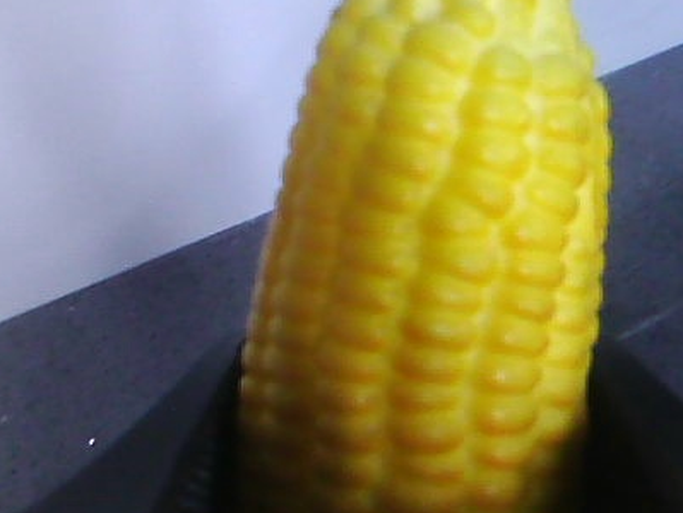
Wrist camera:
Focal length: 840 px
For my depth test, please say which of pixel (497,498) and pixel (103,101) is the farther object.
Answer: pixel (103,101)
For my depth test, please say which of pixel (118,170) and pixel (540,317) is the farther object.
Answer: pixel (118,170)
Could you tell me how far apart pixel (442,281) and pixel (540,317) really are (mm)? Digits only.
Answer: 13
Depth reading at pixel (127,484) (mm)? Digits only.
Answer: 84
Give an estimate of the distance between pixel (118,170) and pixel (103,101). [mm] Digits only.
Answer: 57
